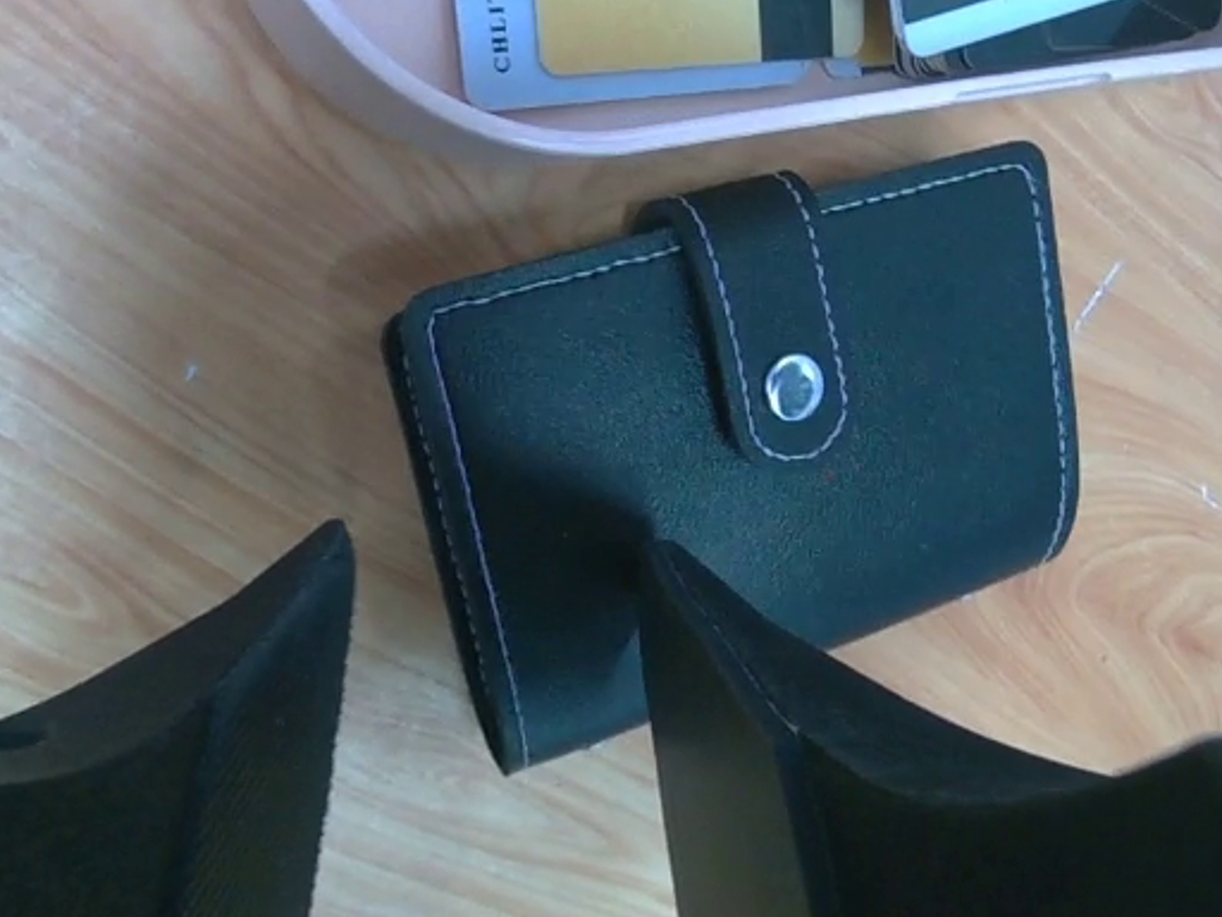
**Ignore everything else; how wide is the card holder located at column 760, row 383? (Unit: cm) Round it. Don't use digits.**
Seven centimetres.

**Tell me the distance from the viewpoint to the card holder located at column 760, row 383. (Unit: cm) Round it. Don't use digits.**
Fifteen centimetres.

